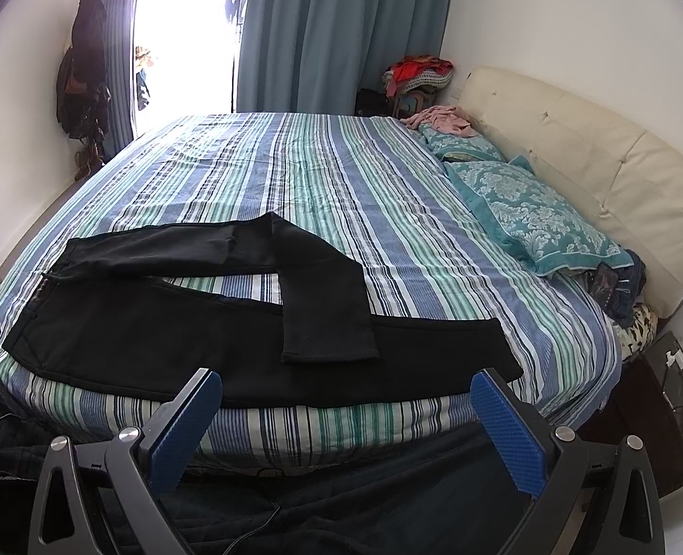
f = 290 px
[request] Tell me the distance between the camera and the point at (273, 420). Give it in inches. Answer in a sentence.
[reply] In camera coordinates, the point at (273, 420) has a depth of 12.5 inches.
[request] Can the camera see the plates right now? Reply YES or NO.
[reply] NO.
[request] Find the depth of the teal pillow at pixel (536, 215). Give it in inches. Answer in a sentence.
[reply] Seen from the camera, the teal pillow at pixel (536, 215) lies at a depth of 26.4 inches.
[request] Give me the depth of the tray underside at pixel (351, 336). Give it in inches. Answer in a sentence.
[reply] No tray underside in view, so I can't say.
